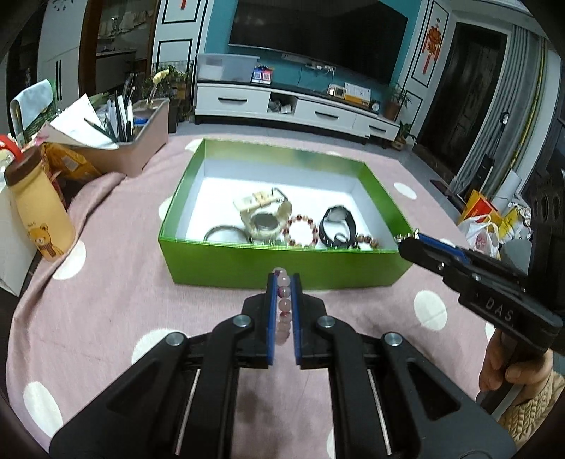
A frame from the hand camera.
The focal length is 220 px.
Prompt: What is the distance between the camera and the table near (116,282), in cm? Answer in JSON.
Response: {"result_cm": 18.0}

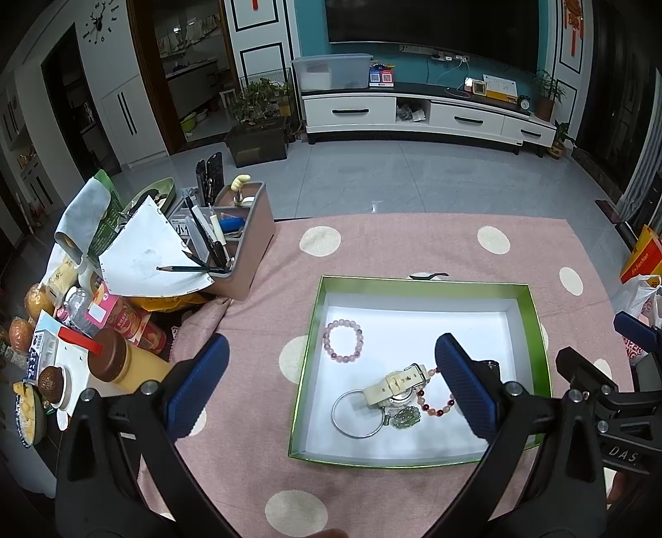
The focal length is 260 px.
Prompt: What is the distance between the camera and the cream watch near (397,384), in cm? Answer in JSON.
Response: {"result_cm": 22.3}

